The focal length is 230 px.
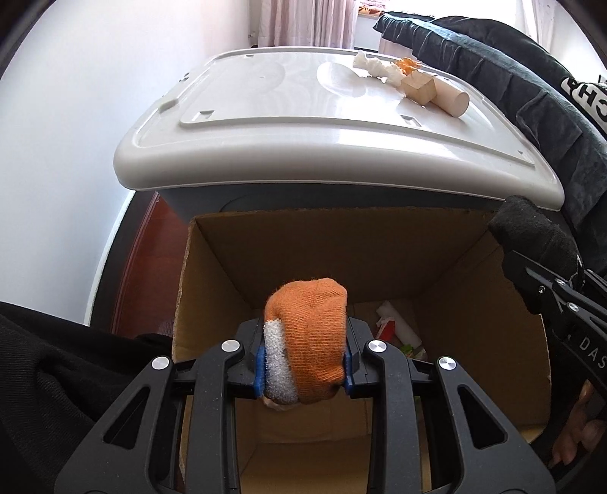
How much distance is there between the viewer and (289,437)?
1.046ft

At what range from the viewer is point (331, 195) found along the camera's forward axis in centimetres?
21.3

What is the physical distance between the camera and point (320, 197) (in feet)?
0.710

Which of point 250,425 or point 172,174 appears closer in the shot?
point 172,174

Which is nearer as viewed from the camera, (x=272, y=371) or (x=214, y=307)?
(x=272, y=371)

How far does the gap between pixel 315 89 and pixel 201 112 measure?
0.459 ft

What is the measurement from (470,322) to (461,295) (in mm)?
49

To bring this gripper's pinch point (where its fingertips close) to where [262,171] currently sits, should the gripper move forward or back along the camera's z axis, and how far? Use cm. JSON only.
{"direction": "forward", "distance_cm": 3.4}

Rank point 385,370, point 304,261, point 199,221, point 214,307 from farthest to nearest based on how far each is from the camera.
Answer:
1. point 304,261
2. point 214,307
3. point 199,221
4. point 385,370

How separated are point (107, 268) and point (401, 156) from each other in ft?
1.963

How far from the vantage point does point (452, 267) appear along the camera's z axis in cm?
32.6

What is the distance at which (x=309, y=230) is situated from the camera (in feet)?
0.735

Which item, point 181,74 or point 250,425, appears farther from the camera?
point 181,74

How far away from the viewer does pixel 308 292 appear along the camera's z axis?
9.2 centimetres

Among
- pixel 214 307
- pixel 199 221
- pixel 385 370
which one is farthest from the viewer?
pixel 214 307

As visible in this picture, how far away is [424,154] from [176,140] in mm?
222

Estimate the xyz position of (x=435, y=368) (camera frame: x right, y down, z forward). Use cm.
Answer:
(4.5, 4.2, 6.4)

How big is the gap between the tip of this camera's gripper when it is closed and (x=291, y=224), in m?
0.101

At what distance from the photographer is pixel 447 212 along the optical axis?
0.688 ft

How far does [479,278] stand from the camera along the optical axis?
10.26 inches

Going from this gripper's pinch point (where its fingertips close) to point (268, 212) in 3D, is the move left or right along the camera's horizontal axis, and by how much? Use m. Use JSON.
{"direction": "left", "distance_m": 0.032}

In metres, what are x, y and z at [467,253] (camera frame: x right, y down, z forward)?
(0.240, 0.009, 0.286)

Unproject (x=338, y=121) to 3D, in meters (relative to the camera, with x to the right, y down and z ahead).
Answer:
(0.031, -0.118, 0.195)

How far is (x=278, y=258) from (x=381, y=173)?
152 mm

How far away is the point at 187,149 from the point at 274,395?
181mm

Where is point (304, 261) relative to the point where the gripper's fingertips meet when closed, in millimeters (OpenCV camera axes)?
(-1, -18, 148)

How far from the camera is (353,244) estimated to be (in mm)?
253
